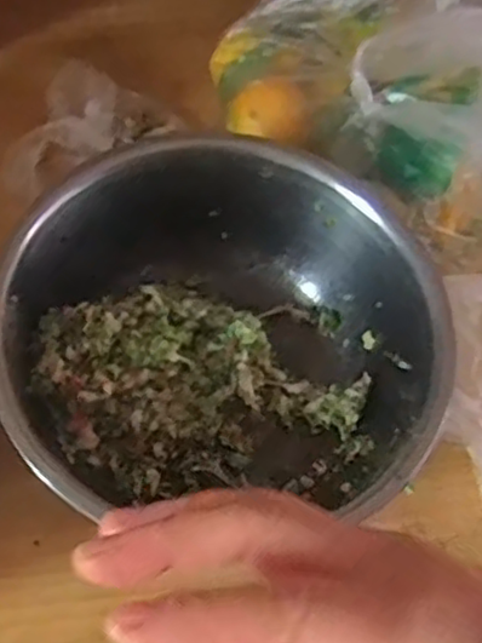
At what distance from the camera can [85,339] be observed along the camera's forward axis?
40.6 cm

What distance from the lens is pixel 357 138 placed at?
47.0cm

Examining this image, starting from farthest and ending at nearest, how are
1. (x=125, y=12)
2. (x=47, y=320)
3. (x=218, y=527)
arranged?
(x=125, y=12) > (x=47, y=320) > (x=218, y=527)

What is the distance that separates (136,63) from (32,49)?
7.3 centimetres

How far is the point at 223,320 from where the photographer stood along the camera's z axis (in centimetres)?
43.6

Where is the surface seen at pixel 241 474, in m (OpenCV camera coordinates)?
(0.000, 0.086, 0.431)

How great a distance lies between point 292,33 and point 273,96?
69mm

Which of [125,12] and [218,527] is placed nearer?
[218,527]

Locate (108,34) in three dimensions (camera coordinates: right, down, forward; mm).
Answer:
(-97, -201, 584)

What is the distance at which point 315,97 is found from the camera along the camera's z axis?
500 mm

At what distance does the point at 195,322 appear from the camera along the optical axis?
0.429 metres

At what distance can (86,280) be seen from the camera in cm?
45.9

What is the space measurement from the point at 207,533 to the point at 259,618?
0.102ft

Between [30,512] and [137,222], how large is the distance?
177 mm

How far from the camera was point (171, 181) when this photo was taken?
0.452 meters

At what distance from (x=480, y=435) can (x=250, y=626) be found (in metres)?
0.280

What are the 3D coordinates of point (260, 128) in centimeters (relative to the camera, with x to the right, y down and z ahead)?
(0.9, -11.1, 48.9)

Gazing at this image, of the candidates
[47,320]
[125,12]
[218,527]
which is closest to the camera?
[218,527]

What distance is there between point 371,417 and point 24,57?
343 millimetres

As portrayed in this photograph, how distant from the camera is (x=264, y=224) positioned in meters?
0.469

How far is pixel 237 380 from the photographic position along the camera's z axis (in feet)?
1.419

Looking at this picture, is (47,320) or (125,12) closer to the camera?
(47,320)
